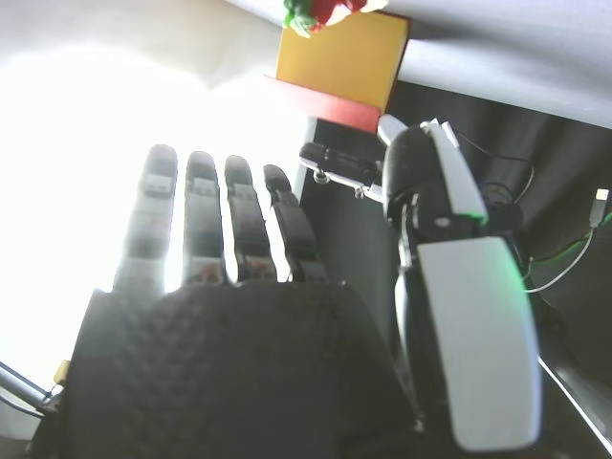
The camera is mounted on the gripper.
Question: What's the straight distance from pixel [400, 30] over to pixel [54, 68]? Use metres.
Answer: 0.490

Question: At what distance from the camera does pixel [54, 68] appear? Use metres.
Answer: 0.449

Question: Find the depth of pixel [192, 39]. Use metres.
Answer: 0.569

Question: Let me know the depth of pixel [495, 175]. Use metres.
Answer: 0.982

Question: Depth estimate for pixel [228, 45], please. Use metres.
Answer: 0.621

